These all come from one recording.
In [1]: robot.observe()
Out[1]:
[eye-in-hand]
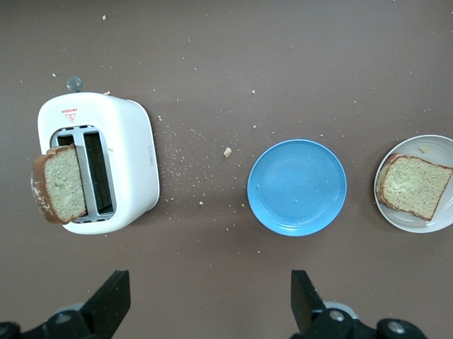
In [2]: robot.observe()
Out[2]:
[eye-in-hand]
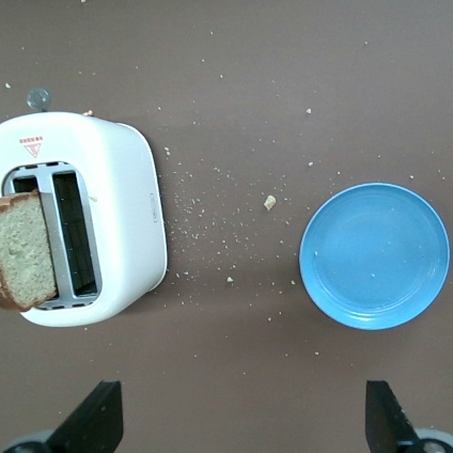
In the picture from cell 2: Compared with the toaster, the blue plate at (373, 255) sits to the right in the photo.
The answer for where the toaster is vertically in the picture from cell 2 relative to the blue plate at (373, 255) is up.
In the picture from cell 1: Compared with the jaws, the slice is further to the left in the image.
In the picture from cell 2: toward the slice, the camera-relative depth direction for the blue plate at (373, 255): closer
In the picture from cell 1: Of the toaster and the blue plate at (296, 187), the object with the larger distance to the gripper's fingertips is the blue plate.
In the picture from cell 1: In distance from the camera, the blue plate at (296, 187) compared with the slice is farther.
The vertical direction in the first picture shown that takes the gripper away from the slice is down.
